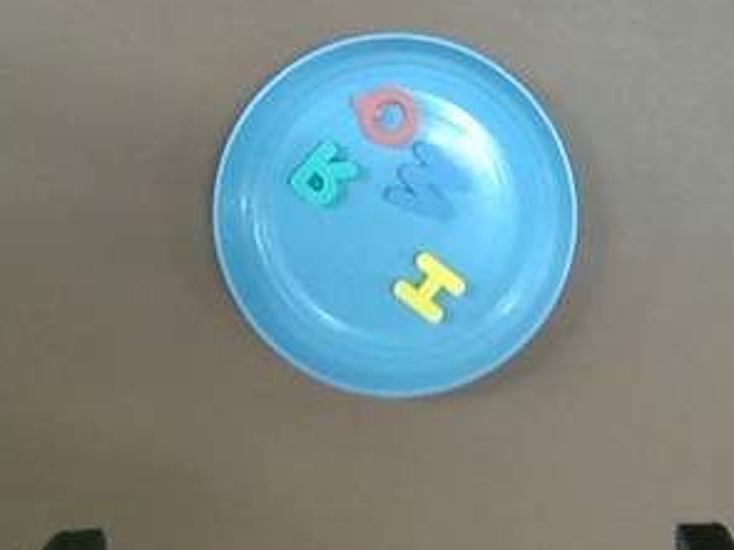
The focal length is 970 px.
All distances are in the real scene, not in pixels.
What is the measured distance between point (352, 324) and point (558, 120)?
0.16 metres

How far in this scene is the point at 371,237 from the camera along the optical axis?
1.773 feet

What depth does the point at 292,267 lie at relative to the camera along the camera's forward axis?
0.55 metres

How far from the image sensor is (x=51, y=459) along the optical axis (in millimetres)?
591

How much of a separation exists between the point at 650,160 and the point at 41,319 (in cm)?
36.0

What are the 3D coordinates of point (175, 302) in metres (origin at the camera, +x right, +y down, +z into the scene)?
(-0.108, 0.015, 0.567)

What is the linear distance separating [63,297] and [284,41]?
19.6cm

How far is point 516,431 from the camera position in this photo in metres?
0.55

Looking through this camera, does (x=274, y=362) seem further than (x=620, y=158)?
Yes

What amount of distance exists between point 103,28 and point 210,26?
0.201 feet

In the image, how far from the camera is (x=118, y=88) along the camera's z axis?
55.1 centimetres

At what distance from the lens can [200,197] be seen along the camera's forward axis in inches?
21.85

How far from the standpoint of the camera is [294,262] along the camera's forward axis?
547mm

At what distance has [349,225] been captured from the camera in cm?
54.1

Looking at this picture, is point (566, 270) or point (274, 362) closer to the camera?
point (566, 270)

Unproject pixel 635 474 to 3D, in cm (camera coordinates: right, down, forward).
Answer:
(15.3, 11.2, 54.5)

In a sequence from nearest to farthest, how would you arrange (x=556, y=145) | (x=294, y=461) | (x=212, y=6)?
(x=556, y=145)
(x=212, y=6)
(x=294, y=461)

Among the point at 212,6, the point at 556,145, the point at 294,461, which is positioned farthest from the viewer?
the point at 294,461

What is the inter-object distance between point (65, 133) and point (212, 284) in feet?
0.39

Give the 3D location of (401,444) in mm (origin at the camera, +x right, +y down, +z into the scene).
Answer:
(21, 96, 561)

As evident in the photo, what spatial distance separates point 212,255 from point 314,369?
0.09 metres

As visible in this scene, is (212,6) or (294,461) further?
(294,461)

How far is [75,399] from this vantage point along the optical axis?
584 millimetres
